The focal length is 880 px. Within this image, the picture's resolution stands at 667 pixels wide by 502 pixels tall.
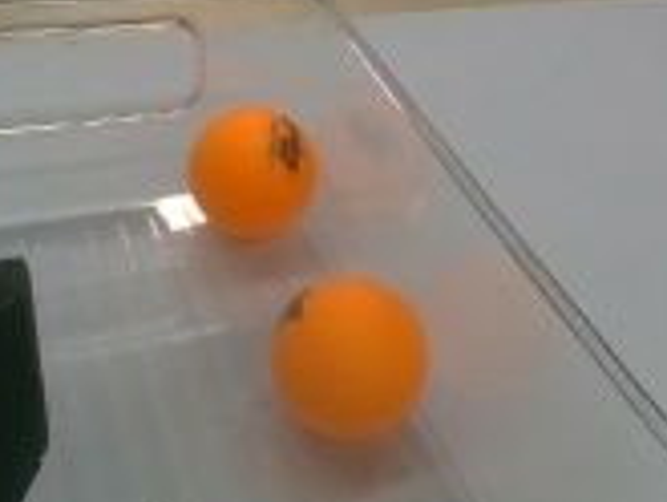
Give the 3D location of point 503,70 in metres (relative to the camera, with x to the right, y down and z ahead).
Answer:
(0.077, -0.082, 0.395)

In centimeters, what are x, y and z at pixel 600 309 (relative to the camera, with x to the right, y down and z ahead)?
(8.9, 1.9, 28.9)

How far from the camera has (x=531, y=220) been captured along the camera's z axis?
0.320m

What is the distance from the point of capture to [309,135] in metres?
0.293

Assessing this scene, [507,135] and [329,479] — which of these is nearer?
[329,479]

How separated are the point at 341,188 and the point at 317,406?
0.388ft

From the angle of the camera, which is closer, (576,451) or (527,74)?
(576,451)

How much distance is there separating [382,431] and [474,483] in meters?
0.028

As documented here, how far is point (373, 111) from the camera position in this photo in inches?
9.58

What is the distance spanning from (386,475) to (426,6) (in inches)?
12.24

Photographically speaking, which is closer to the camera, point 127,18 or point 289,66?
point 127,18

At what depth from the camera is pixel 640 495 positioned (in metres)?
0.237

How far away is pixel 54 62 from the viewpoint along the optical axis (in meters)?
0.350

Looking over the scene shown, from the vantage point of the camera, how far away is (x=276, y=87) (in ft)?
0.951

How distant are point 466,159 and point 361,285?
0.137 meters

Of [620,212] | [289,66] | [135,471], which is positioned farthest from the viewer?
[620,212]

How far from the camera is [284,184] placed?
10.27 inches

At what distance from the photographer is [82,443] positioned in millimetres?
226

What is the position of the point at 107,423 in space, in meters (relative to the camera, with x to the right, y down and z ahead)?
(-0.059, 0.045, 0.231)

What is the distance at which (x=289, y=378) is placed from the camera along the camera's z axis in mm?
215

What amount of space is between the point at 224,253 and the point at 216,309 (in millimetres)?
25

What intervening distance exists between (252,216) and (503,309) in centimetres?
8.6

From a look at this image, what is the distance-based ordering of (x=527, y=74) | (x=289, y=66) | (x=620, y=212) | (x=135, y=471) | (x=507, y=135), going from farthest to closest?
(x=527, y=74), (x=507, y=135), (x=620, y=212), (x=289, y=66), (x=135, y=471)
